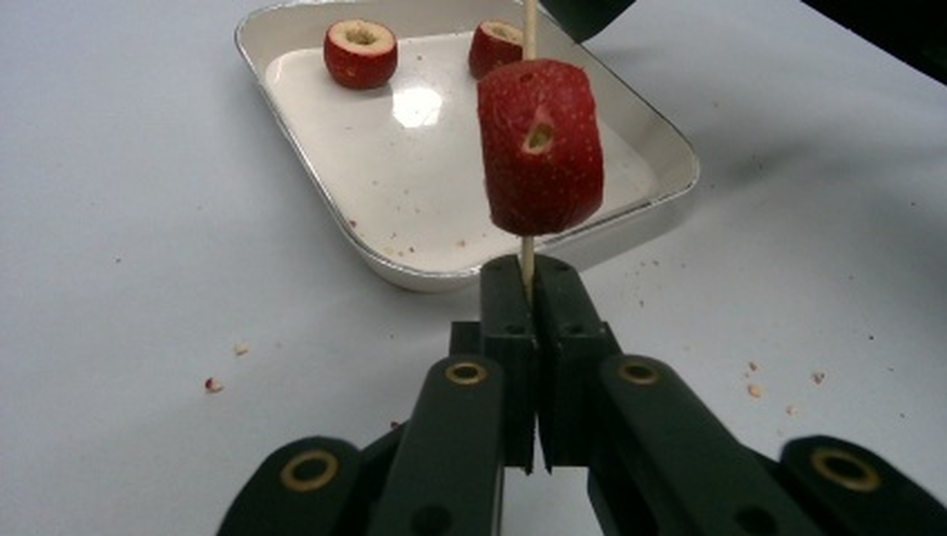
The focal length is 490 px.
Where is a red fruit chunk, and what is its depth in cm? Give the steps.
Position in the image: (541, 144)
Edges: (533, 62), (550, 231)
Size in the image = √((550 - 533)² + (231 - 62)²) = 170 px
Actual size ≈ 2.7 cm
Distance from the camera = focal length · actual size / size in the image = 490 · 2.7 / 170 = 7.8 cm
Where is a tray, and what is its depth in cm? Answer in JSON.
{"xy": [385, 139], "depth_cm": 18.5}
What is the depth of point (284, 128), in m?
0.154
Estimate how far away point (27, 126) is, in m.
0.156
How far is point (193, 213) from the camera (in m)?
0.150
